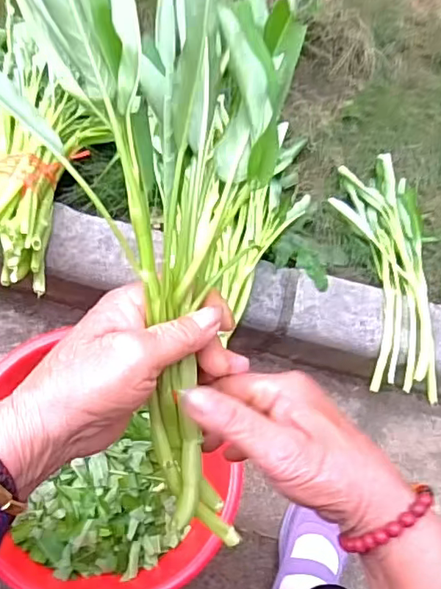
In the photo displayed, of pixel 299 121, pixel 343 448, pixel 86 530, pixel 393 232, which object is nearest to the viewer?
pixel 343 448

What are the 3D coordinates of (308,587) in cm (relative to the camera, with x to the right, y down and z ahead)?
(11.1, 36.1, 62.3)

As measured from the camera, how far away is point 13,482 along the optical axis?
0.819 ft

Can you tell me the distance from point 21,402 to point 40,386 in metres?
0.01

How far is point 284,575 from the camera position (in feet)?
2.23

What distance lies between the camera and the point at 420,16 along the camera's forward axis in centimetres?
105.6

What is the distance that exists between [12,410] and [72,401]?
0.101 ft

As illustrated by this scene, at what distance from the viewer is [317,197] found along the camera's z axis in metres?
0.89

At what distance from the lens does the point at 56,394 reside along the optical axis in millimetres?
257

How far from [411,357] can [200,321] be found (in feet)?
1.73

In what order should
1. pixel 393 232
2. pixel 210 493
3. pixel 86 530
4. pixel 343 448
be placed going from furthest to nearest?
pixel 393 232
pixel 86 530
pixel 210 493
pixel 343 448

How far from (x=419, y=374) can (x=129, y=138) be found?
589mm

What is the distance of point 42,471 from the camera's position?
0.862ft

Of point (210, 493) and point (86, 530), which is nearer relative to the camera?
point (210, 493)

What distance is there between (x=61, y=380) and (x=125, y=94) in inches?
5.17

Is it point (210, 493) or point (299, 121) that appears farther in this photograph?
point (299, 121)

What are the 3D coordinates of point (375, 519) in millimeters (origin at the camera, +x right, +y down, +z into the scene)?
(80, 118, 275)

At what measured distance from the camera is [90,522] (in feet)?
2.05

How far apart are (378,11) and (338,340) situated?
1.850 ft

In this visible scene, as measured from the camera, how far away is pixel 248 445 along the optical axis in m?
0.28

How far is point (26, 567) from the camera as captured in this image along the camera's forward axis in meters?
0.59

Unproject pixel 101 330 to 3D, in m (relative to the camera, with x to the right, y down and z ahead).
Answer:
(-0.061, 0.021, 0.277)

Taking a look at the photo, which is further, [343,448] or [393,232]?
[393,232]
